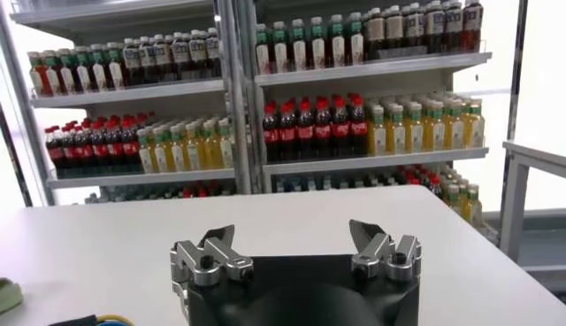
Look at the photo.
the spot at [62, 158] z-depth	1.28 meters.
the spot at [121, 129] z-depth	1.26 meters.
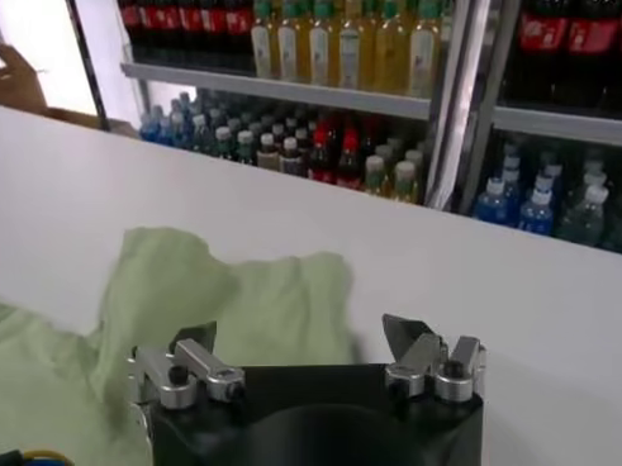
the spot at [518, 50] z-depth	0.72 meters.
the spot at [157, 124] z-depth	1.23 meters.
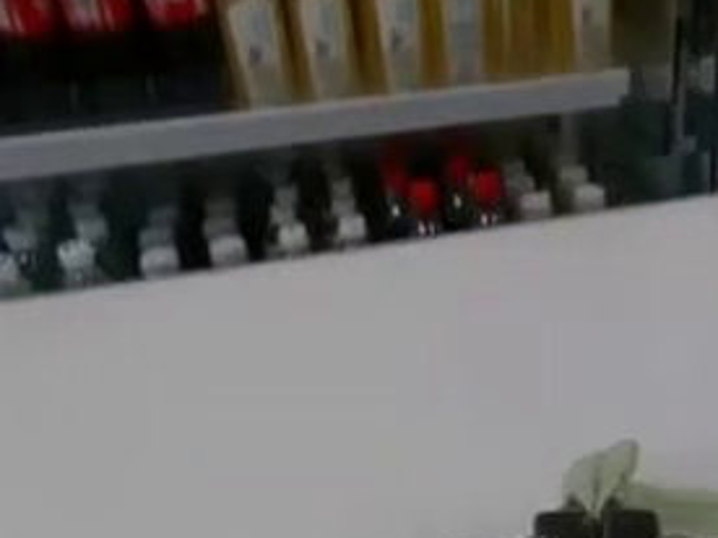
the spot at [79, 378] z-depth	0.38 meters.
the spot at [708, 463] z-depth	0.28 meters.
